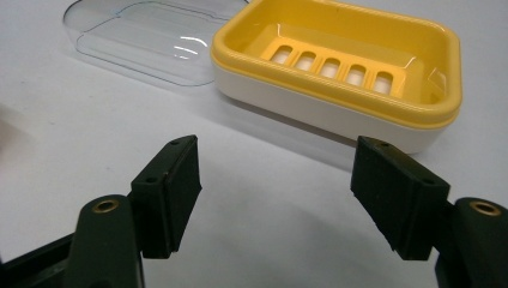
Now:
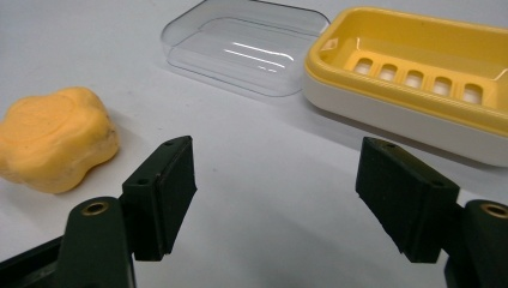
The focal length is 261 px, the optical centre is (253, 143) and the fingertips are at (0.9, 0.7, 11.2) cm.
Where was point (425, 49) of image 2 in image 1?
[342, 37]
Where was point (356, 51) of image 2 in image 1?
[277, 37]
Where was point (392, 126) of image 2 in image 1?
[305, 117]
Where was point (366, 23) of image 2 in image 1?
[284, 8]
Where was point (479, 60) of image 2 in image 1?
[390, 48]
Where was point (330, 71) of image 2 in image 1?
[243, 60]
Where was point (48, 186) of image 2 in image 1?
out of view
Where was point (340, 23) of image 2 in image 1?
[254, 7]
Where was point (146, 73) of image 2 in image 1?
[48, 61]
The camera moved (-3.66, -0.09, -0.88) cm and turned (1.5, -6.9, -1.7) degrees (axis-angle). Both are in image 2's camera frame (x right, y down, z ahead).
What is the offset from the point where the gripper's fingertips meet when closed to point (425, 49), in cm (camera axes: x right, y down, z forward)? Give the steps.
Match in image 1: (342, 37)
Lens distortion: small
With the camera's turn undone = (342, 37) rotated by (-1.5, 6.9, 1.7) degrees = (381, 43)
Shift in x = 381 - 425 = -44 px
Pixels from centre = 381 - 253 = 128 px
Depth = (focal length * move right - pixels from centre * move ahead) / shift = (261 * (-3.66) - 128 * (-0.88)) / (-44) = (-955.26 - (-112.64)) / (-44) = -842.62 / (-44) = 19.2 cm
Right of the camera = (x - centre x) * depth / focal length = (425 - 253) * 19.2 / 261 = 12.7 cm
Down from the camera = (y - centre y) * depth / focal length = (49 - 143) * 19.2 / 261 = -6.9 cm
Offset = (right, down, depth) - fingertips = (12.7, -6.9, 19.2) - (0.9, 0.7, 11.2) = (11.8, -7.6, 8.0) cm
Between the fingers? no
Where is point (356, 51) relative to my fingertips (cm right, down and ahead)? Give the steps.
Match in image 1: (277, 37)
Lens distortion: small
With the camera's turn undone = (277, 37) rotated by (-1.5, 6.9, 1.7) degrees = (312, 44)
Shift in x = 312 - 356 = -44 px
Pixels from centre = 312 - 253 = 59 px
Depth = (focal length * move right - pixels from centre * move ahead) / shift = (261 * (-3.66) - 59 * (-0.88)) / (-44) = (-955.26 - (-51.92)) / (-44) = -903.34 / (-44) = 20.5 cm
Right of the camera = (x - centre x) * depth / focal length = (356 - 253) * 20.5 / 261 = 8.1 cm
Down from the camera = (y - centre y) * depth / focal length = (51 - 143) * 20.5 / 261 = -7.2 cm
Offset = (right, down, depth) - fingertips = (8.1, -7.2, 20.5) - (0.9, 0.7, 11.2) = (7.2, -7.9, 9.3) cm
Between the fingers? no
